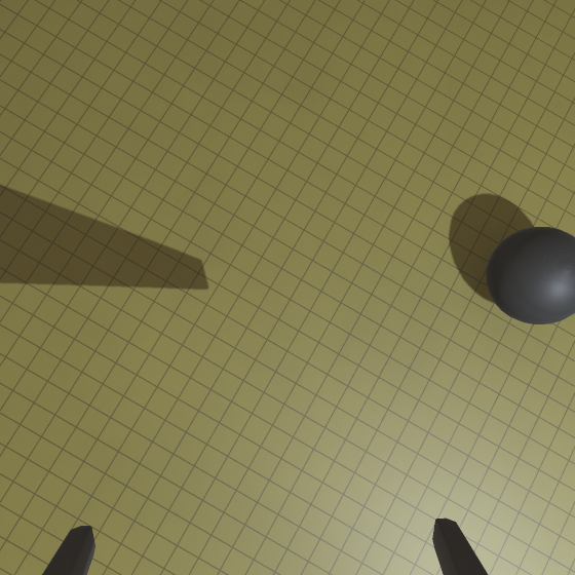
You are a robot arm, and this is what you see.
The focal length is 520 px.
What's the z-distance of the ball near <534, 275> from the camera?
[A] 21 cm [B] 37 cm
-> A
Compare the depth of the surface at <244, 559> and the surface at <356, 10>. Which is farther?
[A] the surface at <244, 559> [B] the surface at <356, 10>
-> B
Camera-to-surface at <421, 31> range?
[A] 26 cm [B] 39 cm
-> A
Estimate the camera's range to the surface at <401, 46>.
[A] 18 cm [B] 26 cm
-> B
How far is the surface at <217, 59> from me, looking through this camera?
[A] 43 cm [B] 25 cm
-> B
Could you estimate how far the surface at <407, 571> is from the camera?
[A] 12 cm [B] 42 cm [C] 23 cm [D] 79 cm
-> C
